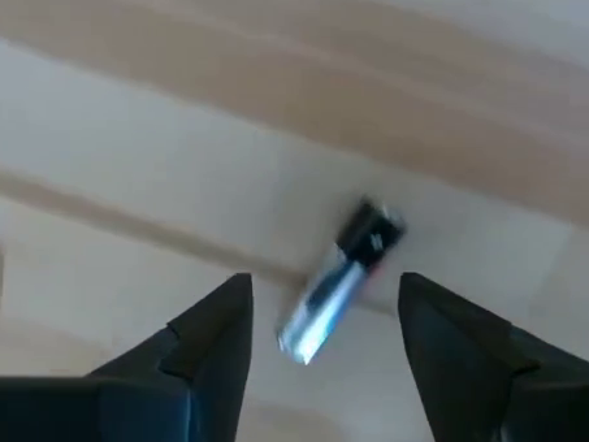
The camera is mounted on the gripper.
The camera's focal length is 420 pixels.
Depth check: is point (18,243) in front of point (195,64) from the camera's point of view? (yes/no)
no

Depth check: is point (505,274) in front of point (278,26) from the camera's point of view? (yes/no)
no

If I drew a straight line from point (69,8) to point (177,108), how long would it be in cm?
3.6

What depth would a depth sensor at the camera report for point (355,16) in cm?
10.4

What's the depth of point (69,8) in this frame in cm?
10.6

